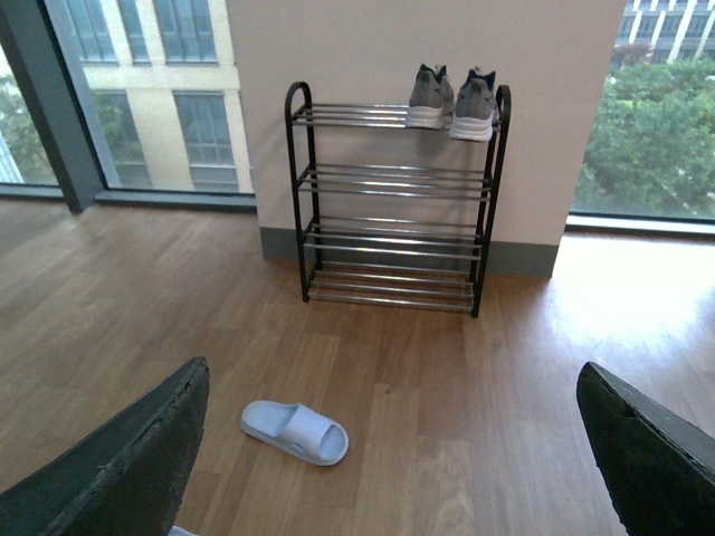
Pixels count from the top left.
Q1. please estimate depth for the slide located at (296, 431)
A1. 77.4 centimeters

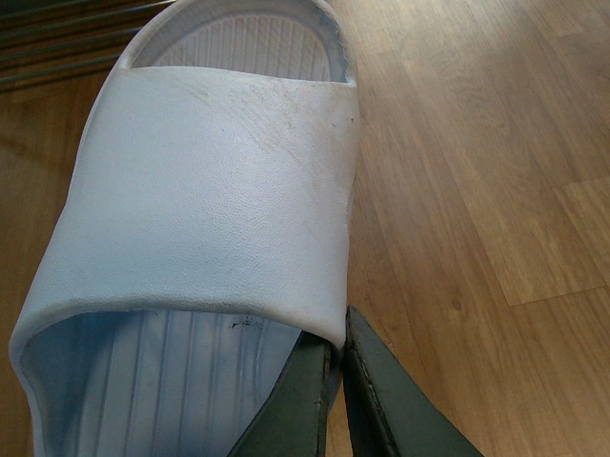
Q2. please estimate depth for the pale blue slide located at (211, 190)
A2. 8.4 centimeters

